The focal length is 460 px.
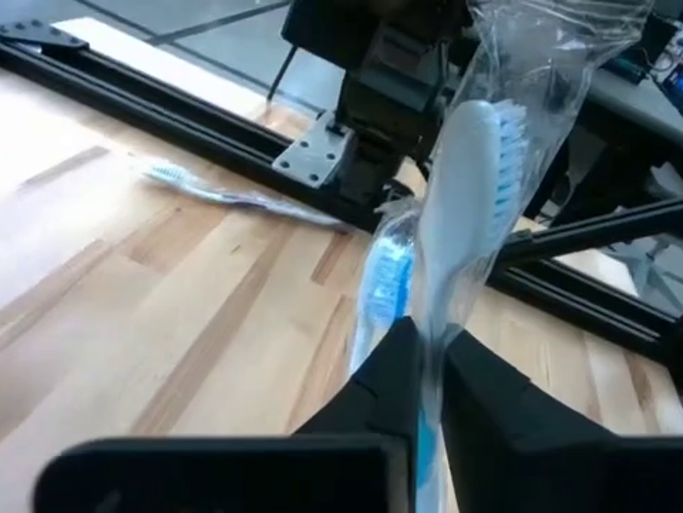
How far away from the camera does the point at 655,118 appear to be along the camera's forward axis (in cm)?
64.3

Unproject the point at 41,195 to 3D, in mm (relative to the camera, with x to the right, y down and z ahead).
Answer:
(-216, -44, 353)

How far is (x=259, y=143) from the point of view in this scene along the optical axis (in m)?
0.479

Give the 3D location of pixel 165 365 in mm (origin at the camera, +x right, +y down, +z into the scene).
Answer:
(-103, 64, 281)

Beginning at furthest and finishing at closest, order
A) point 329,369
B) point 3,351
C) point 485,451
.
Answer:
point 329,369 > point 3,351 > point 485,451

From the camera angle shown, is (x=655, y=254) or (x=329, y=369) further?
(x=655, y=254)

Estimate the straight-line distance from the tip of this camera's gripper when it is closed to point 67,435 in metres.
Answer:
0.213

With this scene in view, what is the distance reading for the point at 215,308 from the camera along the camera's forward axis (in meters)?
0.324

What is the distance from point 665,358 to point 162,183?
0.502 metres

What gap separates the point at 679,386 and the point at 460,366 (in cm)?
46.9

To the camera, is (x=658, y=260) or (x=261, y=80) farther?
(x=261, y=80)

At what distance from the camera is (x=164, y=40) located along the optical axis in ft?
8.731

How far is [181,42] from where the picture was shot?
271.8 centimetres

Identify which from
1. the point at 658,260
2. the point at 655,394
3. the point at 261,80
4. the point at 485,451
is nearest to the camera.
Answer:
the point at 485,451

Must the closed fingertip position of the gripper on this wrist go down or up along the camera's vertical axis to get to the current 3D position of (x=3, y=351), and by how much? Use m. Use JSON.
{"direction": "down", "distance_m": 0.030}

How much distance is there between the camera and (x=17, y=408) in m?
0.241

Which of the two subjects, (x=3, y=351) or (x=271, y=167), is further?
(x=271, y=167)

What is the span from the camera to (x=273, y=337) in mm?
320

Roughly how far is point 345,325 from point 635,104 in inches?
23.97

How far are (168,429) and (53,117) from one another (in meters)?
0.318

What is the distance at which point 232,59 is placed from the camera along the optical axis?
9.080 feet

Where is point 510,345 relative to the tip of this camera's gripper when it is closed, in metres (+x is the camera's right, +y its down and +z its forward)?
(0.126, 0.057, 0.280)

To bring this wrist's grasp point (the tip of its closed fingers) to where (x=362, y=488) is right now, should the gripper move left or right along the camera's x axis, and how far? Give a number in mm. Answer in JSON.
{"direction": "left", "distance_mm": 19}

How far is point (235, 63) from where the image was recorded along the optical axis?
8.965ft

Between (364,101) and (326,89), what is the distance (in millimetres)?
2704

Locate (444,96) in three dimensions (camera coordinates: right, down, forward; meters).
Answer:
(0.083, -0.128, 0.362)

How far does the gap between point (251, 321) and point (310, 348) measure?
45 mm
